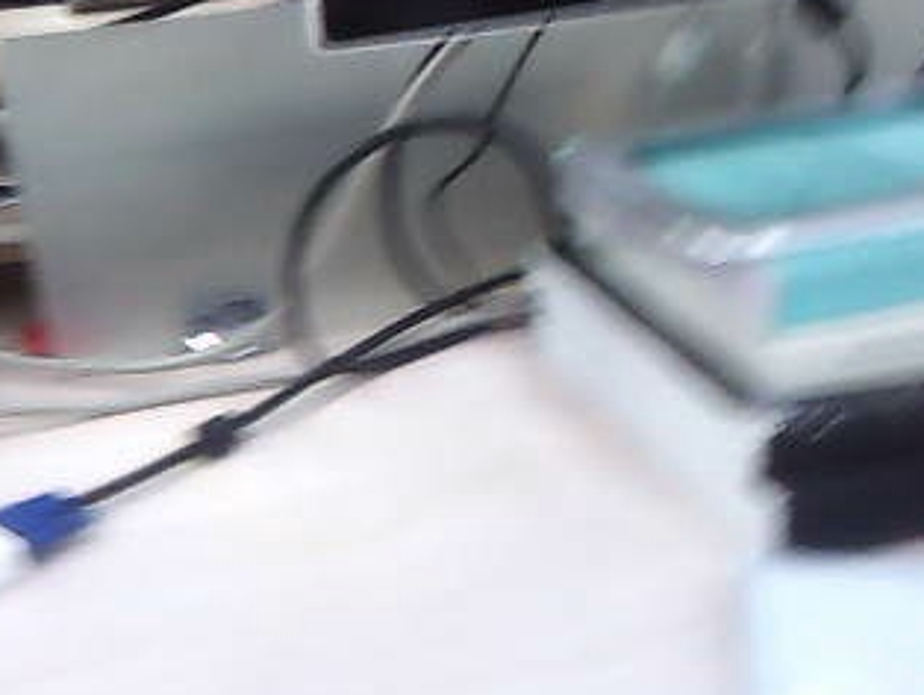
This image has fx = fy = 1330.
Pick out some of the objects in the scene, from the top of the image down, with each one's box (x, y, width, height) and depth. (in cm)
- black cable: [280, 115, 276, 241], 66.1 cm
- black cable: [77, 271, 444, 236], 56.9 cm

